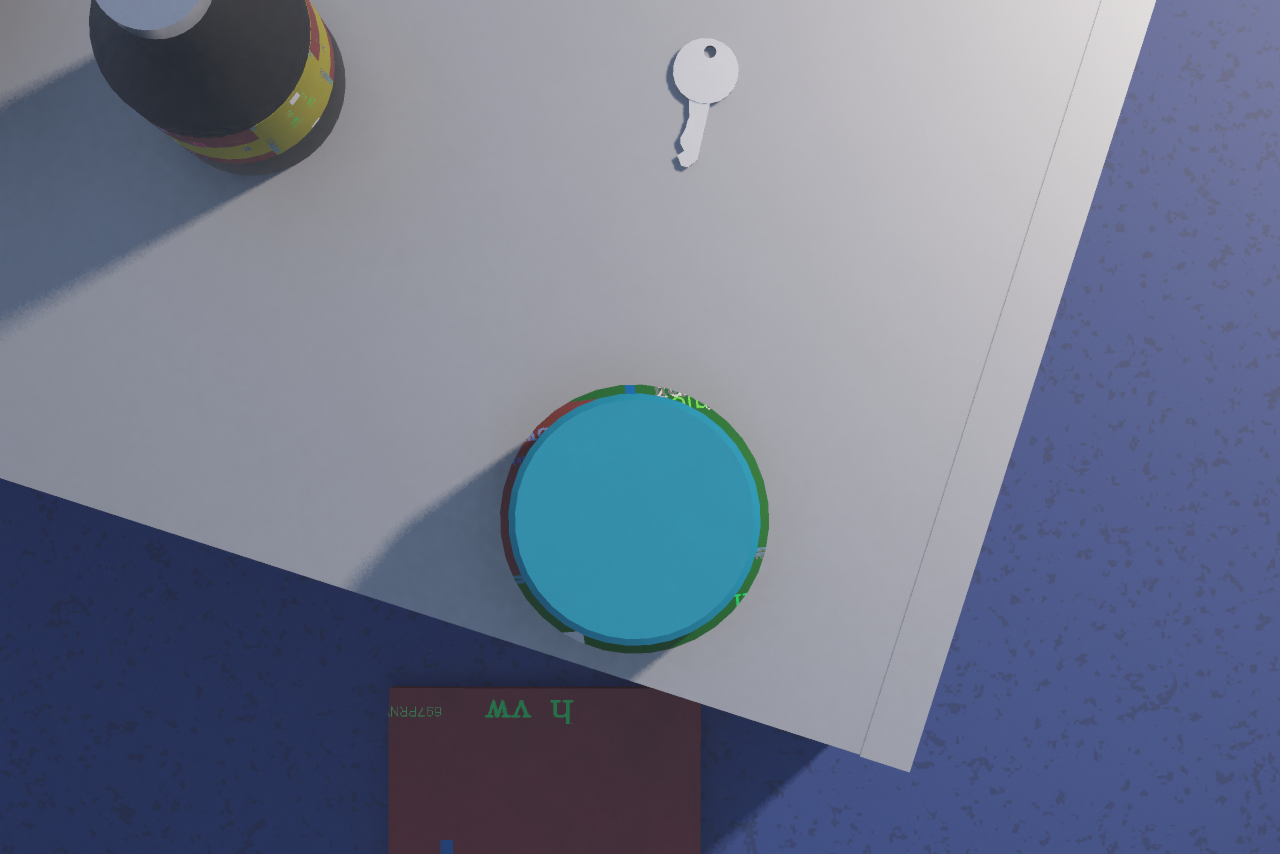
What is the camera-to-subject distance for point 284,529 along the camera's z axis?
3.544 feet

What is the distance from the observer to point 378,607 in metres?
1.335

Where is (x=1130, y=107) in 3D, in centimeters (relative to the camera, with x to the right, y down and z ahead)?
(19.5, -12.7, 133.9)

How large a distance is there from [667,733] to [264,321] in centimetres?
31.4

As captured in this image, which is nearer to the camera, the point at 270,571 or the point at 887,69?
the point at 887,69

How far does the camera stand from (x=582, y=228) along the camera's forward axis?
1082 millimetres

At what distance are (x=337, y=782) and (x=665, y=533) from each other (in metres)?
0.387

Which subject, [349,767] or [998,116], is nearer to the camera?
[998,116]

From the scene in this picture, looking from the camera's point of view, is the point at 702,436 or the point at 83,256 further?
the point at 83,256

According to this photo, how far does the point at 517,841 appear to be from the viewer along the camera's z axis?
4.331 ft

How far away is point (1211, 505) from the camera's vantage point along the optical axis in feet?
4.383

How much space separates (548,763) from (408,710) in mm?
59

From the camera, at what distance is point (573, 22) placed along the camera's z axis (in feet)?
3.554

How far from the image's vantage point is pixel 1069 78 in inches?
42.64

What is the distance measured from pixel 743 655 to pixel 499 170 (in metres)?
0.174

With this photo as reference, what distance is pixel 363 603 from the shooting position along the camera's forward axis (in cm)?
133.5

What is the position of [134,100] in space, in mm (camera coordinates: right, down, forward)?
(-141, -91, 939)
